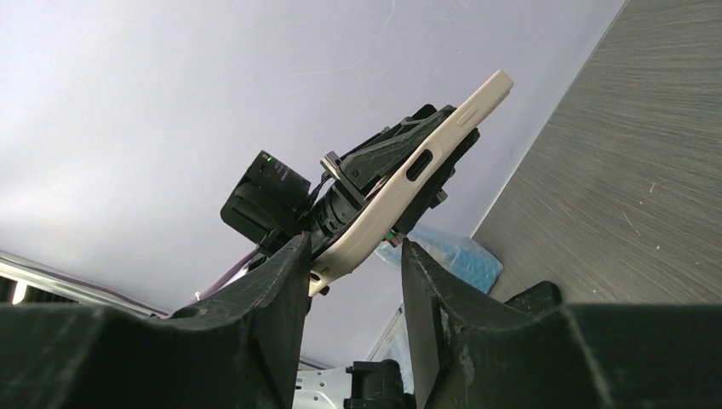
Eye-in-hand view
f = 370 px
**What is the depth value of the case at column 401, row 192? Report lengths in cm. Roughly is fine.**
15 centimeters

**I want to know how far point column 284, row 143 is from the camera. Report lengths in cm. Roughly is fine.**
67 centimeters

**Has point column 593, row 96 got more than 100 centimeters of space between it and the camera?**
no

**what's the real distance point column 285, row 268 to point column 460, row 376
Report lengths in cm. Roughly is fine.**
6 centimeters

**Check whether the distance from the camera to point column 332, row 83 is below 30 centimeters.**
no

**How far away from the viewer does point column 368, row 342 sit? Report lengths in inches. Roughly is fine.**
33 inches

